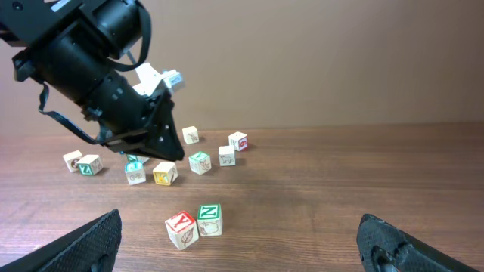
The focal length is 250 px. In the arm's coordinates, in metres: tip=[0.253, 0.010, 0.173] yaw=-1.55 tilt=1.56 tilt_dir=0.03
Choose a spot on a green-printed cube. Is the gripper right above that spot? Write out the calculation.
Green-printed cube: pixel (209, 217)
Going straight down, the gripper lands: below the image
Gap right in the image ≈ -0.052 m
Gap up in the image ≈ 0.174 m
Image right, in the arm's axes = (cos(yaw), sin(yaw)) = (cos(-1.55), sin(-1.55)) = (0.021, -1.000)
Image up, in the arm's axes = (-sin(yaw), cos(yaw)) = (1.000, 0.021)
Move = gap right × image right + gap up × image up = -0.052 × (0.021, -1.000) + 0.174 × (1.000, 0.021) = (0.173, 0.056) m
Target = tip + move = (0.253, 0.010) + (0.173, 0.056) = (0.426, 0.066) m
Distance to move = √(0.173² + 0.056²) = 0.182 m
Lined up (within 0.02 m)? 0.182 ≥ 0.02, so no
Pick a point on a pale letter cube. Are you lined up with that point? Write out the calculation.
Pale letter cube: pixel (180, 224)
Going straight down, the gripper lands: below the image
Gap right in the image ≈ -0.089 m
Gap up in the image ≈ 0.165 m
Image right, in the arm's axes = (cos(yaw), sin(yaw)) = (cos(-1.55), sin(-1.55)) = (0.021, -1.000)
Image up, in the arm's axes = (-sin(yaw), cos(yaw)) = (1.000, 0.021)
Move = gap right × image right + gap up × image up = -0.089 × (0.021, -1.000) + 0.165 × (1.000, 0.021) = (0.163, 0.092) m
Target = tip + move = (0.253, 0.010) + (0.163, 0.092) = (0.416, 0.102) m
Distance to move = √(0.163² + 0.092²) = 0.187 m
Lined up (within 0.02 m)? 0.187 ≥ 0.02, so no
